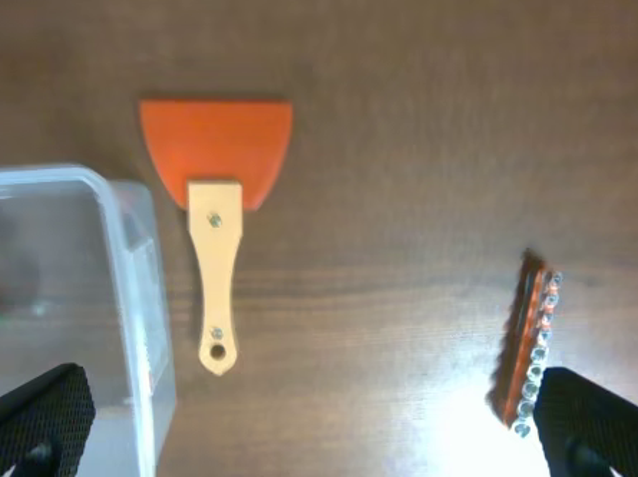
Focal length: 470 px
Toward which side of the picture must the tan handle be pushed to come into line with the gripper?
right

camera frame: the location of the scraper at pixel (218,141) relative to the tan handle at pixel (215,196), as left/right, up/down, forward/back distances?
right by 0.1 inches, up by 1.5 inches, back by 0.0 inches

